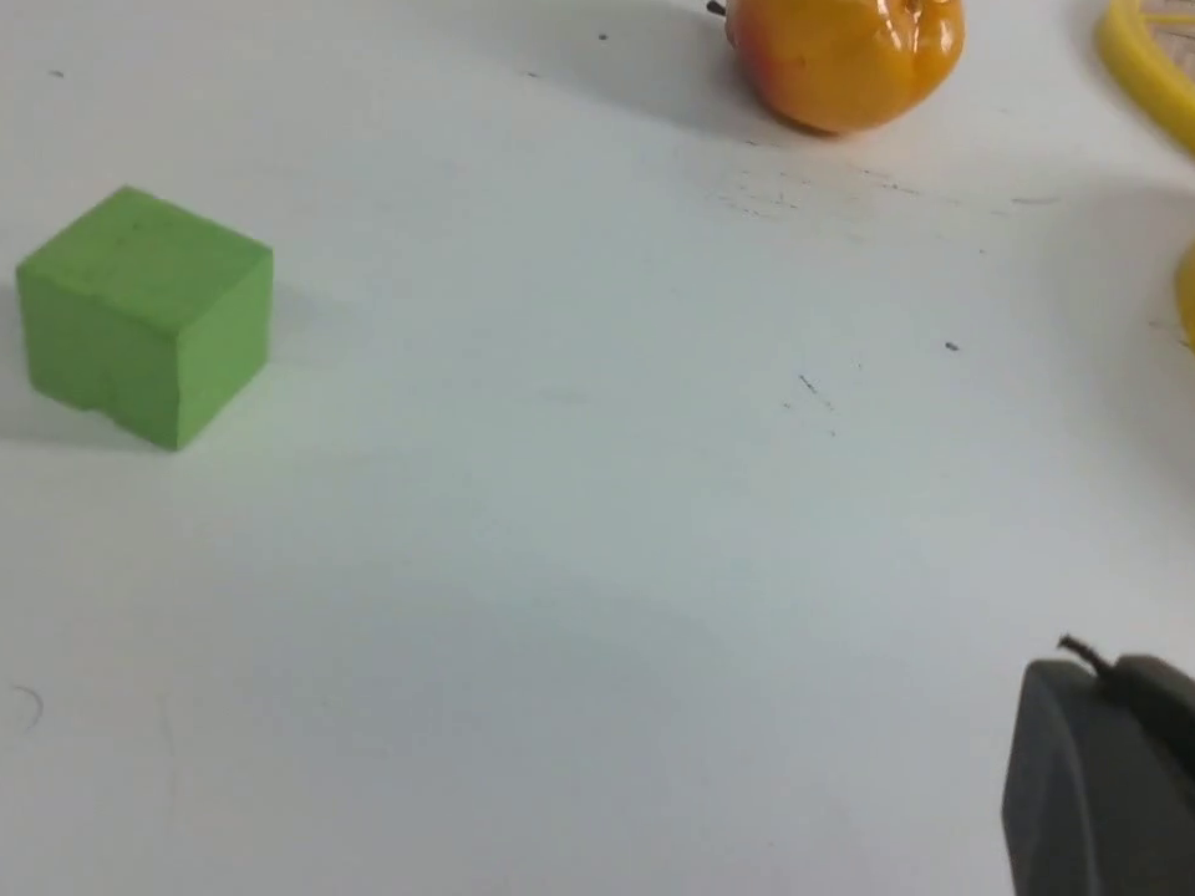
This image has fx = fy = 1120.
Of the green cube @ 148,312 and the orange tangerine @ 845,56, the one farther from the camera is the orange tangerine.
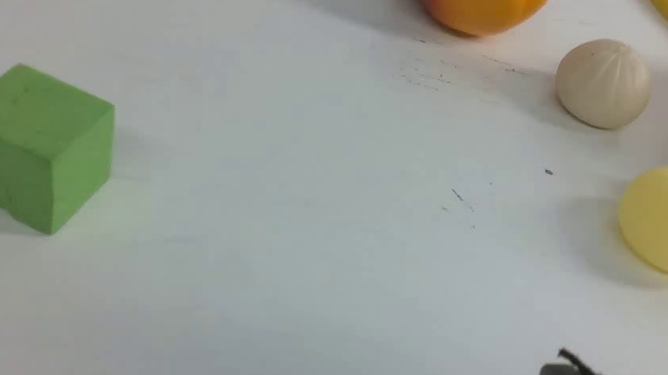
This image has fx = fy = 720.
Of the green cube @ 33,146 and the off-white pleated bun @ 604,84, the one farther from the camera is the off-white pleated bun.
